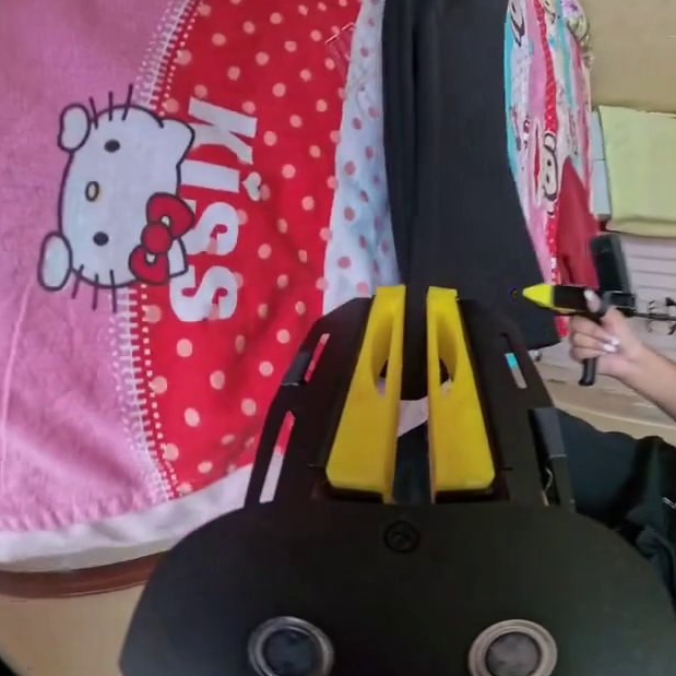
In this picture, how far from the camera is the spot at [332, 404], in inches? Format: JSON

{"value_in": 3.2}

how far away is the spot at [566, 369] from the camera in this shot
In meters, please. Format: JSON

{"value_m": 2.185}

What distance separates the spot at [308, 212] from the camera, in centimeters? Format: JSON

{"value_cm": 15.6}

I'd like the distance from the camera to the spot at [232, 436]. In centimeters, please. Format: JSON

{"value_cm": 14.6}

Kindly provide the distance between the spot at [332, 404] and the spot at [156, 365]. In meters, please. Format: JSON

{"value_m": 0.086}

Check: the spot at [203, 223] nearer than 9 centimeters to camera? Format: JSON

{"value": false}

